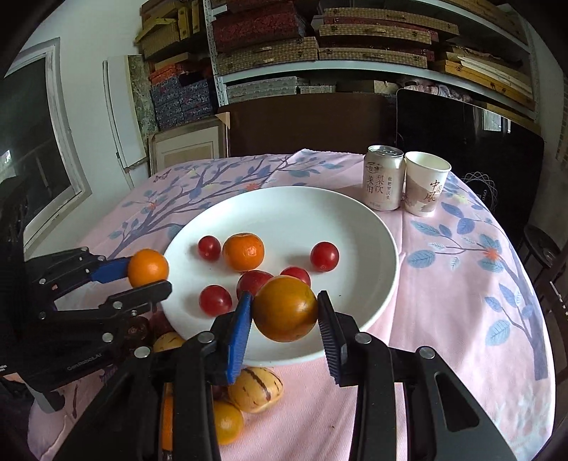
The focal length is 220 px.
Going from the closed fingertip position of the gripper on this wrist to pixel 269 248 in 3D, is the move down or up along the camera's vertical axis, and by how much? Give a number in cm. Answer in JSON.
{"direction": "up", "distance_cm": 2.9}

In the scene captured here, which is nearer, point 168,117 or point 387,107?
point 387,107

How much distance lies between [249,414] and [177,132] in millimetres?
1437

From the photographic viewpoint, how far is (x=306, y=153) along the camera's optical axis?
52.5 centimetres

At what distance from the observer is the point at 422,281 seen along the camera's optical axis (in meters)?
0.197

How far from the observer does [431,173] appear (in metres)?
0.232

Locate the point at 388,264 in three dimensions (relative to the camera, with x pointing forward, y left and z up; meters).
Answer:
(0.193, -0.098, -0.022)

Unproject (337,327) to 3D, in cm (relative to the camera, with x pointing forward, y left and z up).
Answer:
(8.5, -2.1, -3.5)

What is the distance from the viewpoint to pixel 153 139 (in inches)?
46.07

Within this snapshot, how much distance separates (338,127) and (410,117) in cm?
35.8

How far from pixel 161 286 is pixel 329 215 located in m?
0.222

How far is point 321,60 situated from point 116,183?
1.398 meters

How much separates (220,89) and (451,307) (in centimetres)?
132.9

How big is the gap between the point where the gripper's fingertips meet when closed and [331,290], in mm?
90

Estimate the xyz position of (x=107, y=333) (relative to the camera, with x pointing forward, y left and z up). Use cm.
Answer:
(9.0, 10.7, -5.5)

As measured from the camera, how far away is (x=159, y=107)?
1147 millimetres

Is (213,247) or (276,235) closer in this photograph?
(213,247)

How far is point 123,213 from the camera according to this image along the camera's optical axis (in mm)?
417

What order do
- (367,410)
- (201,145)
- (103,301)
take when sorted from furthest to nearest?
(201,145), (103,301), (367,410)

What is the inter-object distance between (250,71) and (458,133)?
106.1 centimetres

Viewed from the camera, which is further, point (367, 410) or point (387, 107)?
point (387, 107)

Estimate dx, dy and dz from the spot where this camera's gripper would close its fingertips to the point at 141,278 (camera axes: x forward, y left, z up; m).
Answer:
(0.009, 0.110, 0.009)

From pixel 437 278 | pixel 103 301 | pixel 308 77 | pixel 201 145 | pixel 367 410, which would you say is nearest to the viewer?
pixel 367 410

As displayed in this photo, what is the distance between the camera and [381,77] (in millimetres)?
810

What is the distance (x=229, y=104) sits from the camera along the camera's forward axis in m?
1.006

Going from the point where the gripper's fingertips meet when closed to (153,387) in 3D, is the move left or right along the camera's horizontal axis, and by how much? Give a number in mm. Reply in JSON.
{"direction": "left", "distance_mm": 44}

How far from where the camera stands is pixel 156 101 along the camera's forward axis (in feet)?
3.664
